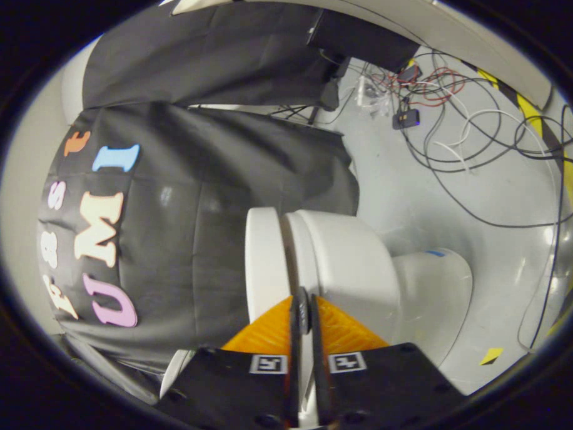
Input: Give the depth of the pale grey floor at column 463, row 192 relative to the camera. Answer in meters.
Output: About 0.320m
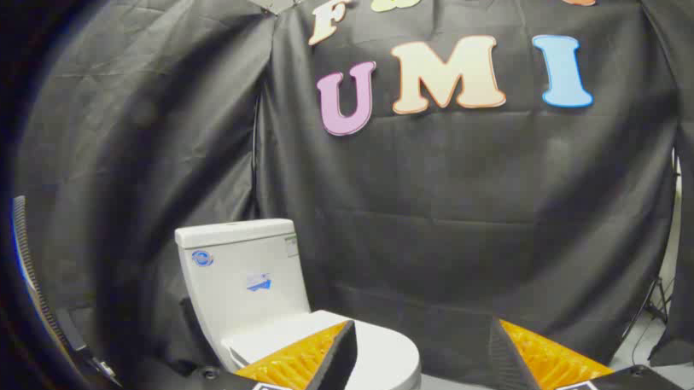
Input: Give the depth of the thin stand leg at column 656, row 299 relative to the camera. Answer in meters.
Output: About 0.414m
